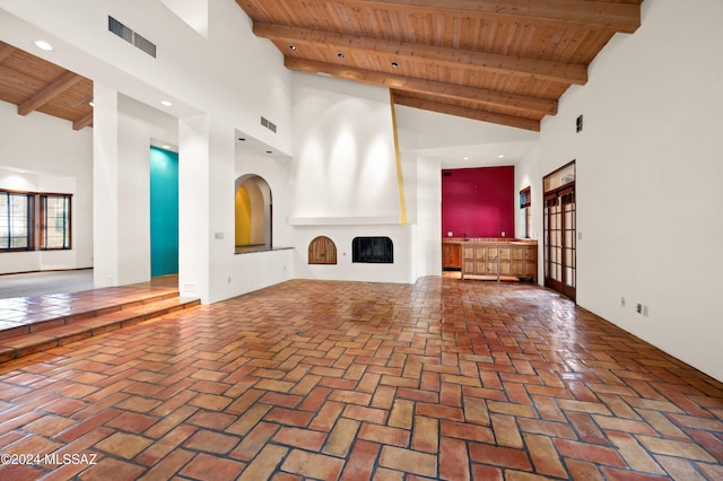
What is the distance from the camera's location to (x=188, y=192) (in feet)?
15.3

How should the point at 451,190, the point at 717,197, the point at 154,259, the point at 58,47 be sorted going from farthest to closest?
1. the point at 451,190
2. the point at 154,259
3. the point at 58,47
4. the point at 717,197

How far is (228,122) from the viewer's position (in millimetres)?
4973

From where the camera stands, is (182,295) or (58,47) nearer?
(58,47)

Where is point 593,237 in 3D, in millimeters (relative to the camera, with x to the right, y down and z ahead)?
(3114, -38, 4180)

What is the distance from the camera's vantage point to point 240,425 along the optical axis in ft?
5.67

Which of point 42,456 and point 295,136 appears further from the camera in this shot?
point 295,136

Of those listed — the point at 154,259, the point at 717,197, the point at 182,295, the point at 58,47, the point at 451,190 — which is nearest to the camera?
the point at 717,197

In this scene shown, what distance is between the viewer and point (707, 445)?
157cm

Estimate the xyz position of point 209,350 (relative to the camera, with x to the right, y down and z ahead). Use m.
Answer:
(-1.38, 1.00, 2.84)

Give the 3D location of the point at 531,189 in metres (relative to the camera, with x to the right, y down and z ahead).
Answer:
(3.83, -1.16, 7.03)

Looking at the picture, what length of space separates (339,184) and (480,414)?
18.2 ft

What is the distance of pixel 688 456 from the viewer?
4.89 ft

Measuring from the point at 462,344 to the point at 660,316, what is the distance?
1843mm

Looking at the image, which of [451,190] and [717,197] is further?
[451,190]

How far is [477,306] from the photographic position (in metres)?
4.59

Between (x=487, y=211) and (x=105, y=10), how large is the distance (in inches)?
341

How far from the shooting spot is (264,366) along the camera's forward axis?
250 centimetres

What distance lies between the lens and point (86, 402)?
1.95m

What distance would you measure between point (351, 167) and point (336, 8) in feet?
9.33

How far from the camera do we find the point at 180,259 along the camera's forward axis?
184 inches

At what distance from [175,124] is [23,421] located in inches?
230

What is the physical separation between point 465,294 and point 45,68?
28.5 ft
